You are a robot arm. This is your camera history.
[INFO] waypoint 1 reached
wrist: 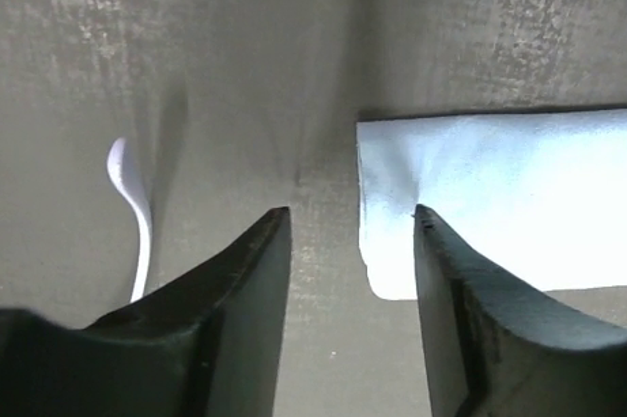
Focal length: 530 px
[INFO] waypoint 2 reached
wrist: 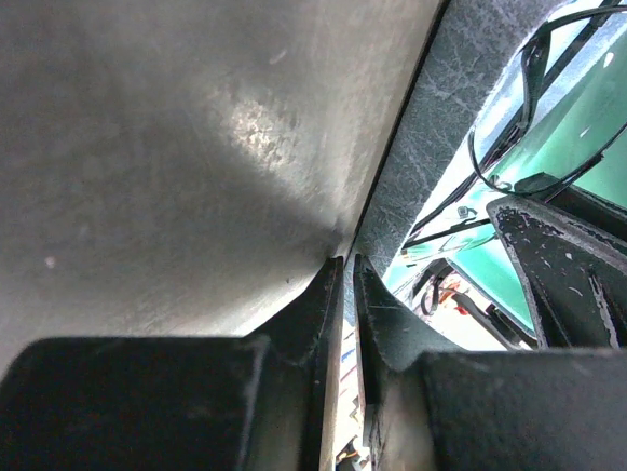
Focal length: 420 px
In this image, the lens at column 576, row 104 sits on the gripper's right.
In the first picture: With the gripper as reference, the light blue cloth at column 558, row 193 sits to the right.
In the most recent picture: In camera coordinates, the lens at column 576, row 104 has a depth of 0.140 metres.
